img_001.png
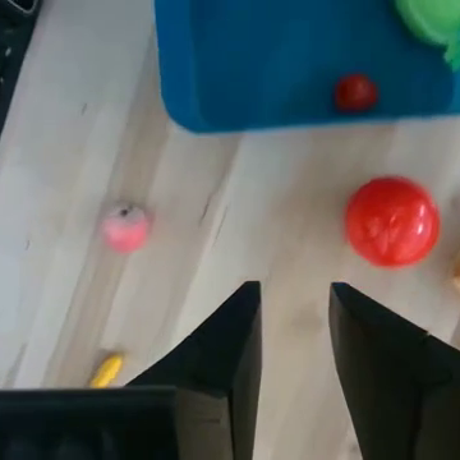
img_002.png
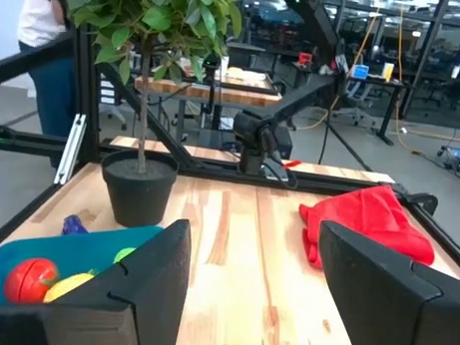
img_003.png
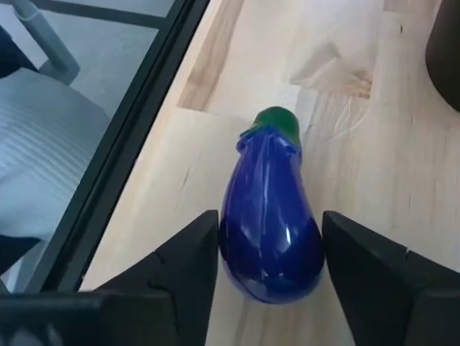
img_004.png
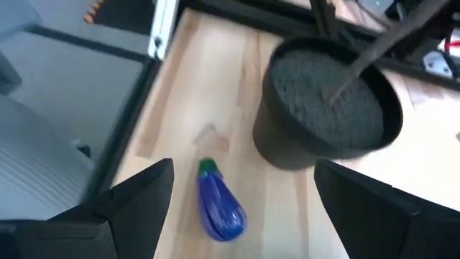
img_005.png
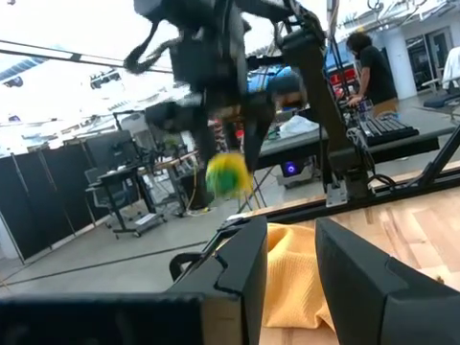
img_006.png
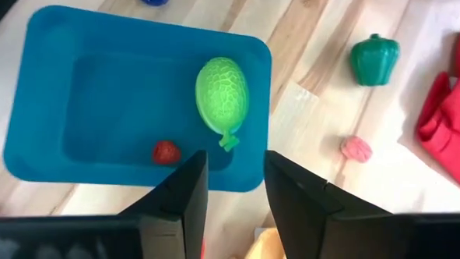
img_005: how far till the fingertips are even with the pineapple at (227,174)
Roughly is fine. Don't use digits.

Two hundred twenty-seven millimetres.

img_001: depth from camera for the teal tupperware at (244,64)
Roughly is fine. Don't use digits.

Two hundred fifty-six millimetres.

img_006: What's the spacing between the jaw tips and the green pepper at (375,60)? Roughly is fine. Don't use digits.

Two hundred thirty-eight millimetres.

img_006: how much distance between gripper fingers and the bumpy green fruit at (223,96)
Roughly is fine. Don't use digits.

One hundred sixteen millimetres.

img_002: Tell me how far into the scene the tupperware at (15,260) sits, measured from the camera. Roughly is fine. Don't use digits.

Three hundred sixty-two millimetres.

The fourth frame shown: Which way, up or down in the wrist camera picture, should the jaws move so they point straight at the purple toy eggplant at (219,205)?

Down.

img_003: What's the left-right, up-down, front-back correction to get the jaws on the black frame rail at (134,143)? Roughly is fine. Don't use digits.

Sixty-three millimetres left, sixteen millimetres up, forty-five millimetres forward.

